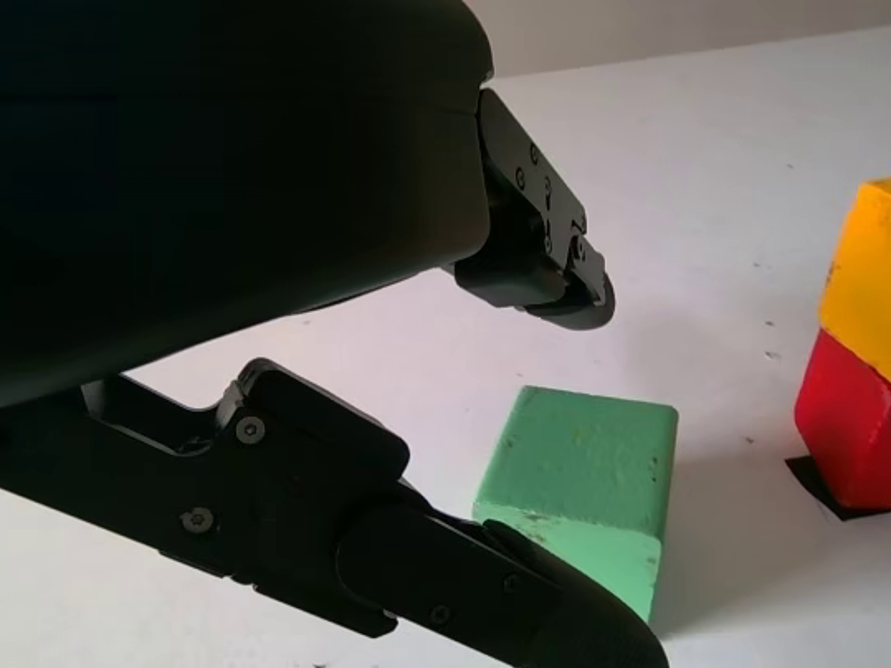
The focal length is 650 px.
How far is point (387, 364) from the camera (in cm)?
28.8
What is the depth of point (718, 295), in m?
0.302
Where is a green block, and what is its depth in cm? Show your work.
Position in the image: (582, 501)
Edge pixels: (480, 487), (667, 514)
Apparent size = sqrt((667 - 480)^2 + (514 - 487)^2) = 189 px
Real size: about 4.5 cm
Distance = focal length * real size / apparent size = 650 * 4.5 / 189 = 15.5 cm
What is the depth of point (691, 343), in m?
0.277
